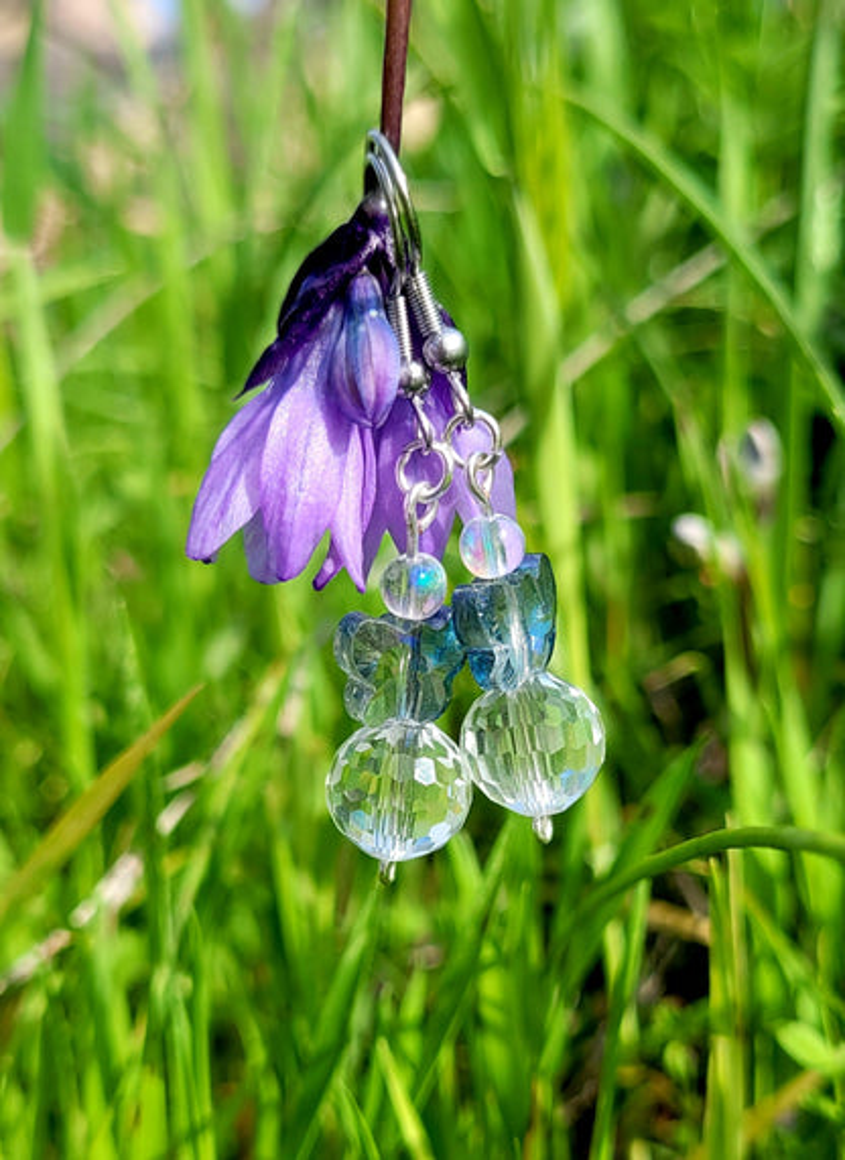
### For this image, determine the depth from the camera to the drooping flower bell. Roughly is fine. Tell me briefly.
I'd estimate 15 cm.

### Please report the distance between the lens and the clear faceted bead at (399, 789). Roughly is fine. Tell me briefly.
The depth is 14 cm.

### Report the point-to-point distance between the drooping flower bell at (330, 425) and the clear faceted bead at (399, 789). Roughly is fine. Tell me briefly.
Approximately 3 cm.

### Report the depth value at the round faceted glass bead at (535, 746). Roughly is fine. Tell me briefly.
14 cm.

